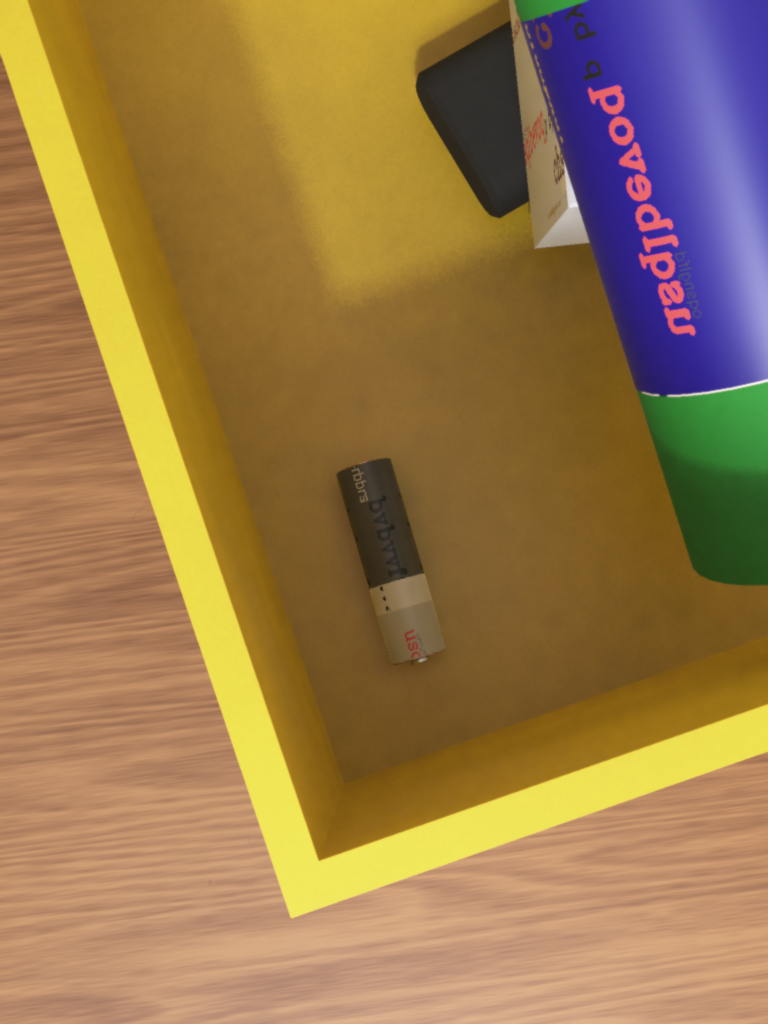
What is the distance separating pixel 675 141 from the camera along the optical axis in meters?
0.313

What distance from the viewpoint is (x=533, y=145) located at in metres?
0.412

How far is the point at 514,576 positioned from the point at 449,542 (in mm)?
19

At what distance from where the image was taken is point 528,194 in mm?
437

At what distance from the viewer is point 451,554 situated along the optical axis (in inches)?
17.50

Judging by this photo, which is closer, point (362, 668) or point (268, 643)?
point (268, 643)

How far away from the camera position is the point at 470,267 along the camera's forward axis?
45.0cm

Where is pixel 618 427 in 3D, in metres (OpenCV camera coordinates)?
(0.060, -0.022, 0.447)

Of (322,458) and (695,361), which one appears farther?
(322,458)

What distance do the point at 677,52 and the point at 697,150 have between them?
1.7cm

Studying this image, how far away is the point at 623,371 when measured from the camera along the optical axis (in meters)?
0.448

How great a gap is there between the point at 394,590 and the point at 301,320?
75 millimetres

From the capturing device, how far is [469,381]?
0.448 meters

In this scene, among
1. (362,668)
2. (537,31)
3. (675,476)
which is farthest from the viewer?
(362,668)

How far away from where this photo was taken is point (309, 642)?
1.452 feet

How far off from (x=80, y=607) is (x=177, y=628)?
1.00 inches

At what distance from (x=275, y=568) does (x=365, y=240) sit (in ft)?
0.286

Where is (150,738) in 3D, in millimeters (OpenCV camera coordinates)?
(-59, 57, 444)

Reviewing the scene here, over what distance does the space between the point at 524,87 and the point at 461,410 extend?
82mm

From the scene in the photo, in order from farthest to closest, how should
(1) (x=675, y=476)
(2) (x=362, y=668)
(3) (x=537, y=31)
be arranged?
(2) (x=362, y=668) > (1) (x=675, y=476) > (3) (x=537, y=31)

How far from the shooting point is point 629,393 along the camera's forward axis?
0.448 m

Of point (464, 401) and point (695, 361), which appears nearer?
point (695, 361)

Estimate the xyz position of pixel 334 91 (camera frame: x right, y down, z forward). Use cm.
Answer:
(-1.3, -10.9, 45.4)
